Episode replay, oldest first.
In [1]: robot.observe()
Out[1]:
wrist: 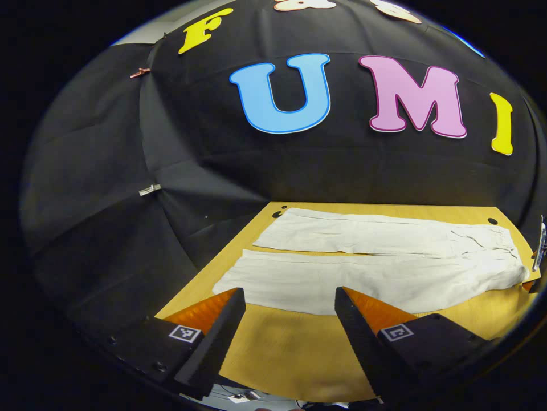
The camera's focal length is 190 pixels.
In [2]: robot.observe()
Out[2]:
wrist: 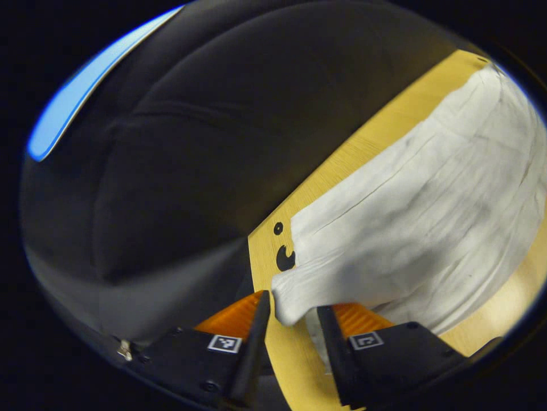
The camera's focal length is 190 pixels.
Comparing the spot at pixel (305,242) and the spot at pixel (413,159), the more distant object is the spot at pixel (305,242).
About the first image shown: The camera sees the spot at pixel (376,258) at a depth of 390 mm.
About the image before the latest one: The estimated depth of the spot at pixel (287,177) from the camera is 665 mm.
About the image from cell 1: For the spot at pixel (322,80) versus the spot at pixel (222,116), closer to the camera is the spot at pixel (322,80).
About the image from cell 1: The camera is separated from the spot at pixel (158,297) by 638 mm.
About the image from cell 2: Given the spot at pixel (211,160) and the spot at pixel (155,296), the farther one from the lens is the spot at pixel (155,296).
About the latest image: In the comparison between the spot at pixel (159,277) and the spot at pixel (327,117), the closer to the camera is the spot at pixel (327,117).
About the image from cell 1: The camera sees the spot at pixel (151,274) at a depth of 636 mm.
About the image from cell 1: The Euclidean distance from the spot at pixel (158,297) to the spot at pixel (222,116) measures 936 mm.
